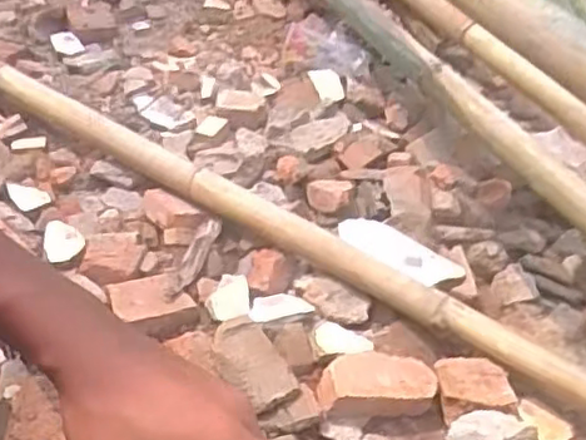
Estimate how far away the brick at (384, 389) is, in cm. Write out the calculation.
Edges: (316, 389), (437, 384)
True size ≈ 15.0 cm
Size in pixels = √((437 - 316)² + (389 - 384)²) = 121 px
Focal length ≈ 760 px
Depth = focal length × true size / size in pixels = 760 × 15.0 / 121 = 94.2 cm
